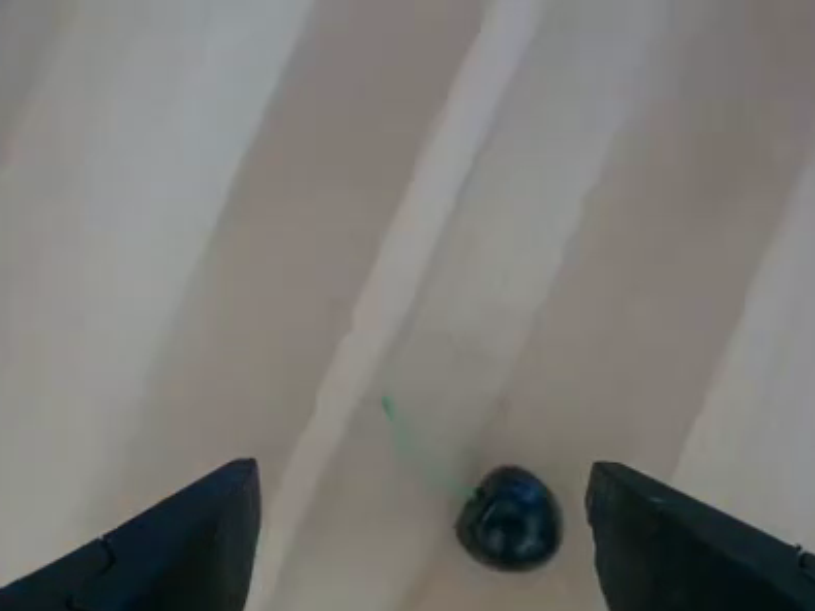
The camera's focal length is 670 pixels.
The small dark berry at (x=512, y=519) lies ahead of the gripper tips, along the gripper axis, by 1.8 inches.
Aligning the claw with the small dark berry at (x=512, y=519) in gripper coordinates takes 1.1 inches to the right and 1.3 inches down.
